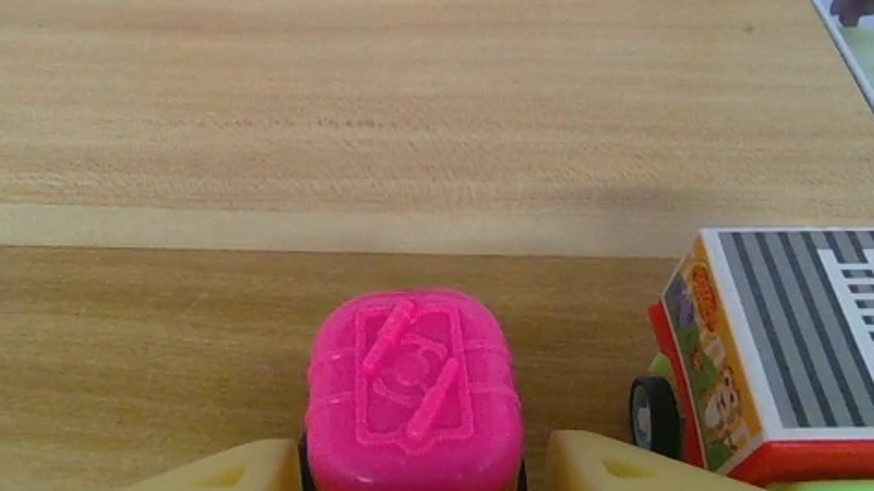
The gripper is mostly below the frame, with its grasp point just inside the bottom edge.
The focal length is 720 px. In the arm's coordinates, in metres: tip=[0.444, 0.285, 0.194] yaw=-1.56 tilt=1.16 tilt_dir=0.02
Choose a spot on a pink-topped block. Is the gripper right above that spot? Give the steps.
Pink-topped block: at (412, 397)
Going straight down, the gripper lands at: (425, 469)
Gap right in the image ≈ -0.002 m
Gap up in the image ≈ 0.002 m
Image right, in the arm's axes = (cos(yaw), sin(yaw)) = (cos(-1.56), sin(-1.56)) = (0.011, -1.000)
Image up, in the arm's axes = (-sin(yaw), cos(yaw)) = (1.000, 0.011)
Move = gap right · image right + gap up · image up = -0.002 · (0.011, -1.000) + 0.002 · (1.000, 0.011) = (0.002, 0.002) m
Target = tip + move = (0.444, 0.285) + (0.002, 0.002) = (0.446, 0.287) m
Length of the move = √(0.002² + 0.002²) = 0.003 m
Lined up (within 0.02 m)? 0.003 < 0.02, so yes
